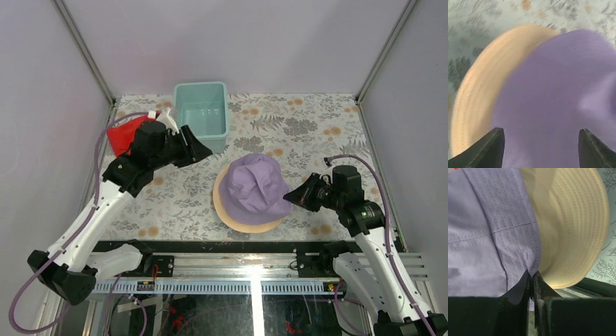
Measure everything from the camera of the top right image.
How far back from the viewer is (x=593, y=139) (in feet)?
0.398

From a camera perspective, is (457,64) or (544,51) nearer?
(544,51)

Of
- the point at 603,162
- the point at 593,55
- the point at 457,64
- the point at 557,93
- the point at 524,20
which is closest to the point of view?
the point at 603,162

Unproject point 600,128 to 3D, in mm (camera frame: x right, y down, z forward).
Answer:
(55, 36, 218)

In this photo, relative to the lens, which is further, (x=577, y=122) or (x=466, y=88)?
(x=466, y=88)

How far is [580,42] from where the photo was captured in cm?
28.5

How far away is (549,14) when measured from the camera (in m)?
0.543

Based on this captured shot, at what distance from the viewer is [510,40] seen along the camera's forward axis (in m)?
0.319

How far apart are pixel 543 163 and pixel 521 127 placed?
39 mm

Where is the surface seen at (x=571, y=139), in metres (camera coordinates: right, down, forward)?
(0.033, 0.046, 0.227)

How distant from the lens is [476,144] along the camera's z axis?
117 millimetres

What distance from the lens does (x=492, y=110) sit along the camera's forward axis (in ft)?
0.937

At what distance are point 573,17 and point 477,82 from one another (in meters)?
0.354

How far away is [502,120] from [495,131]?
0.455ft

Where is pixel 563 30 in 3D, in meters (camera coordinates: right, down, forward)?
(0.064, -0.107, 0.563)

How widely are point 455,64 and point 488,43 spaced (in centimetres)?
6.7

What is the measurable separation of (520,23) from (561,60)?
9.83 inches

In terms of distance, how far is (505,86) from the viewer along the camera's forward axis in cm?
28.5

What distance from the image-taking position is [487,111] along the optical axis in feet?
0.945

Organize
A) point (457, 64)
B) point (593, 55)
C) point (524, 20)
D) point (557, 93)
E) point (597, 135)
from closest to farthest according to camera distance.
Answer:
point (597, 135) < point (557, 93) < point (593, 55) < point (457, 64) < point (524, 20)

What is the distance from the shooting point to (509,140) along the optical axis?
265 mm

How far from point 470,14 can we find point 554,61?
22.3 centimetres
